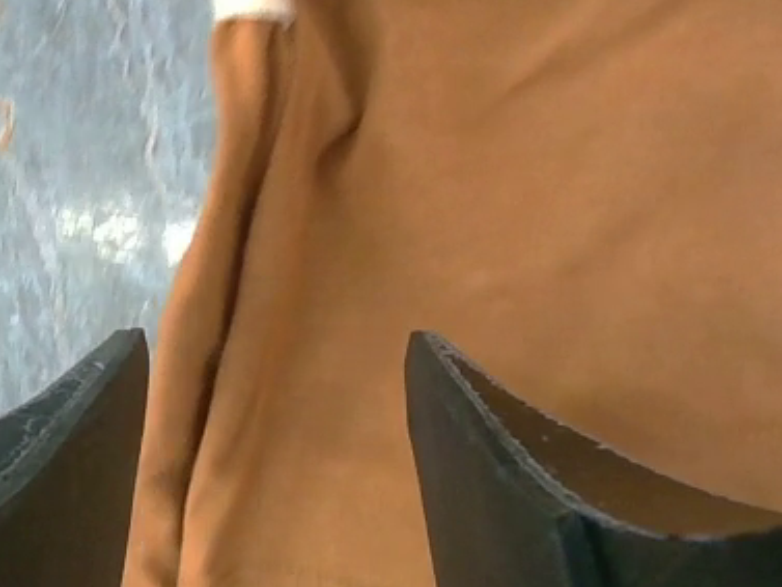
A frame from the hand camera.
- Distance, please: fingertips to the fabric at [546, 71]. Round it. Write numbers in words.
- nine centimetres
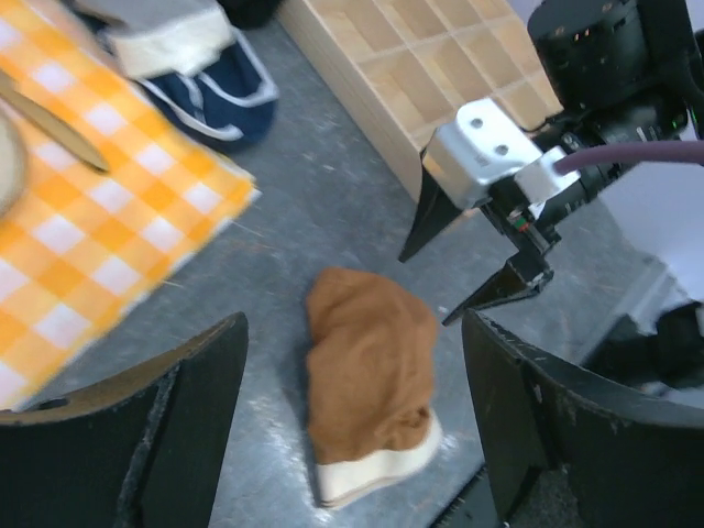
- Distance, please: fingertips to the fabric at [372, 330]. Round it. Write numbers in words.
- twenty-two centimetres
